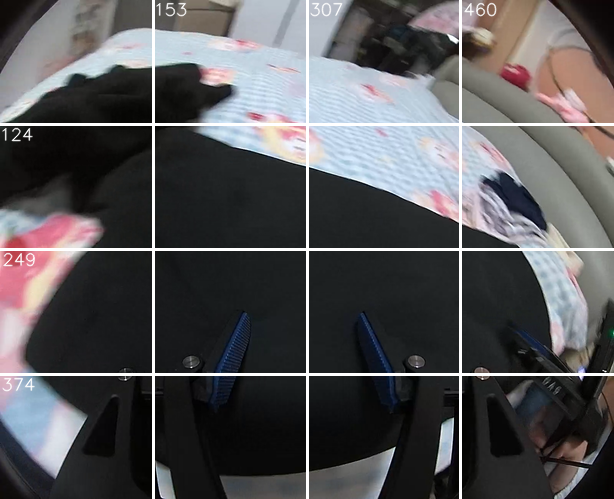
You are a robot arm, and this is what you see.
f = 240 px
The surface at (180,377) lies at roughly 6.6 centimetres from the camera.
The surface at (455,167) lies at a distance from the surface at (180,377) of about 75.0 centimetres.
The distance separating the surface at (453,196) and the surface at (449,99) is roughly 97.3 centimetres.
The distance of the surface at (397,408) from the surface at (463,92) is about 152.1 centimetres.
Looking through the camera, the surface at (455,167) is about 55.1 centimetres away.
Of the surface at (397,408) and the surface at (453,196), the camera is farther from the surface at (453,196).
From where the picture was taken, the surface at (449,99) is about 92.3 centimetres away.
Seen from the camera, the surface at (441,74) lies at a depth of 96.1 centimetres.
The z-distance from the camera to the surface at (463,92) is 85.2 centimetres.
